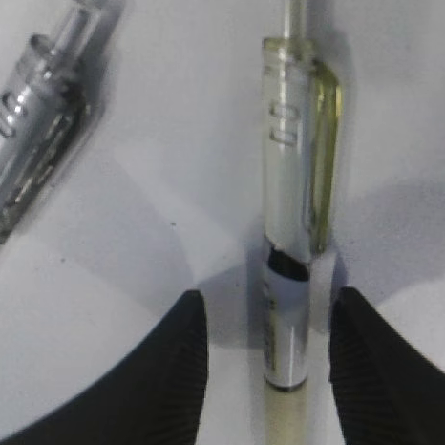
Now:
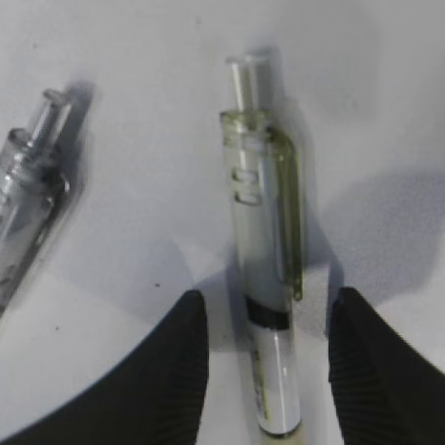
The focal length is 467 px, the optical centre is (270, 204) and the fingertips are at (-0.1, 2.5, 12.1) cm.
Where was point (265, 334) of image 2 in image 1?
[282, 285]
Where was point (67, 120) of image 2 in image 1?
[94, 31]
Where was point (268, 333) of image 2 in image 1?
[286, 284]
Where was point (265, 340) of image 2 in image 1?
[281, 292]
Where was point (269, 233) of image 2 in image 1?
[301, 178]
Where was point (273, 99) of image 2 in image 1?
[322, 30]
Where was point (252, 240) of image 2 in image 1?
[283, 183]
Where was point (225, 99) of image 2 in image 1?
[270, 24]
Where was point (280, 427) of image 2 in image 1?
[286, 380]
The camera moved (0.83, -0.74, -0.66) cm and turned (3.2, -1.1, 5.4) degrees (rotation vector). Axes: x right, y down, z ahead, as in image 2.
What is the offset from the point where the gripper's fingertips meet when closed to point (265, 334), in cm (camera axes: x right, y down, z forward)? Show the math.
In image 1: (282, 285)
Lens distortion: small
With the camera's turn undone = (282, 285) rotated by (-3.2, 1.1, -5.4) degrees = (300, 310)
Disparity in x = 300 - 265 = 35 px
Pixels from centre = 300 - 270 = 30 px
Depth = (focal length × move right - pixels from centre × move ahead) / disparity = (467 × 0.83 - 30 × (-0.66)) / 35 = (387.61 - (-19.8)) / 35 = 407.41 / 35 = 11.6 cm
Right of the camera = (x - centre x) × depth / focal length = (265 - 270) × 11.6 / 467 = -0.1 cm
Down from the camera = (y - centre y) × depth / focal length = (334 - 204) × 11.6 / 467 = 3.2 cm
From the fingertips = (right, down, depth) - fingertips = (-0.1, 3.2, 11.6) - (-0.1, 2.5, 12.1) = (0.0, 0.7, -0.5) cm
Between the fingers? yes
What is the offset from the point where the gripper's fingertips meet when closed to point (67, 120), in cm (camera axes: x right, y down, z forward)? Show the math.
In image 1: (94, 31)
Lens distortion: small
With the camera's turn undone = (94, 31) rotated by (-3.2, 1.1, -5.4) degrees = (93, 78)
Disparity in y = 78 - 120 = -42 px
Pixels from centre = 78 - 204 = -126 px
Depth = (focal length × move down - pixels from centre × move ahead) / disparity = (467 × (-0.74) - (-126) × (-0.66)) / (-42) = (-345.58 - 83.16) / (-42) = -428.74 / (-42) = 10.2 cm
Right of the camera = (x - centre x) × depth / focal length = (67 - 270) × 10.2 / 467 = -4.4 cm
Down from the camera = (y - centre y) × depth / focal length = (120 - 204) × 10.2 / 467 = -1.8 cm
From the fingertips = (right, down, depth) - fingertips = (-4.4, -1.8, 10.2) - (-0.1, 2.5, 12.1) = (-4.3, -4.3, -1.9) cm
Between the fingers? no
